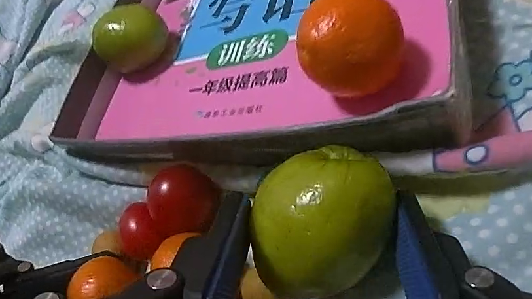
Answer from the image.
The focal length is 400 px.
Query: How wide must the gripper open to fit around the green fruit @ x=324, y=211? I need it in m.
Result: 0.040 metres
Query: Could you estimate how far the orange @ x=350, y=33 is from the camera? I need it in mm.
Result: 133 millimetres
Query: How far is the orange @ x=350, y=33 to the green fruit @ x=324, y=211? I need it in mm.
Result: 61 millimetres
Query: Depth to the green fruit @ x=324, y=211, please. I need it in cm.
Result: 10.0 centimetres
